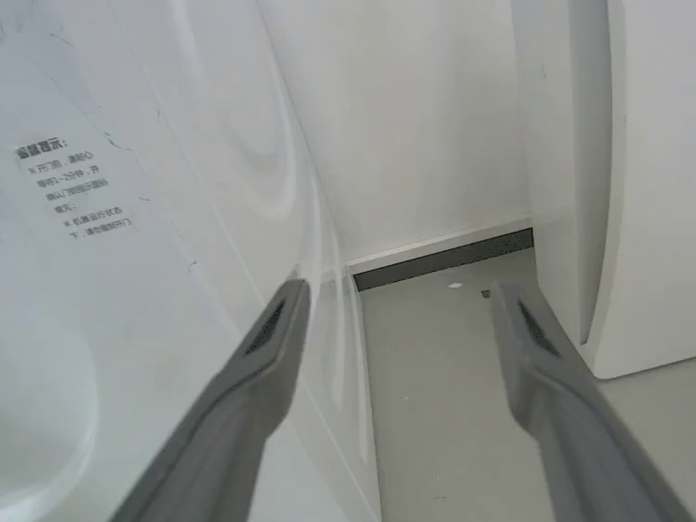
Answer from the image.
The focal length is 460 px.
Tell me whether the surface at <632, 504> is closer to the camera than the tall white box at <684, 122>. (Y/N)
Y
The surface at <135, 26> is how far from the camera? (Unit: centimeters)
It's 24.0 centimeters away.
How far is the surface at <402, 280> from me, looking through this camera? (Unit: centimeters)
It's about 88.4 centimeters away.
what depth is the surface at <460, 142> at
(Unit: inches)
Looks like 29.0 inches.
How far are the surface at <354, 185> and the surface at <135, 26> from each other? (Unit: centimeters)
Best guess: 55.1 centimeters.
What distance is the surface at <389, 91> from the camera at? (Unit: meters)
0.698 meters, roughly.
